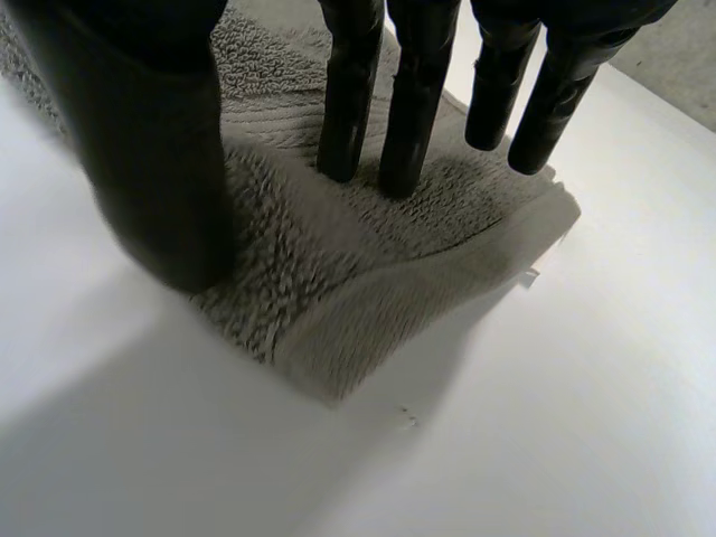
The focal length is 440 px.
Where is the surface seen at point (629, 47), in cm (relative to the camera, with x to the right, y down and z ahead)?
(36.0, -28.4, 57.1)

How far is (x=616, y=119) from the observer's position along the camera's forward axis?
458mm

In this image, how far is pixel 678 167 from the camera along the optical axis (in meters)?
0.43

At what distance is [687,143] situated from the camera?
49.1 centimetres

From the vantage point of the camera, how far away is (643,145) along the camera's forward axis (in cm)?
43.6

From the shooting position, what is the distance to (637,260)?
0.27m

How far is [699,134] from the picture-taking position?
20.89 inches

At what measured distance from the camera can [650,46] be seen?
559 millimetres

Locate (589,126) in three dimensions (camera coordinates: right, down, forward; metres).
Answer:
(0.221, -0.130, 0.411)

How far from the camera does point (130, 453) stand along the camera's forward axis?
0.12 meters

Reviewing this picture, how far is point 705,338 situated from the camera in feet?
0.76
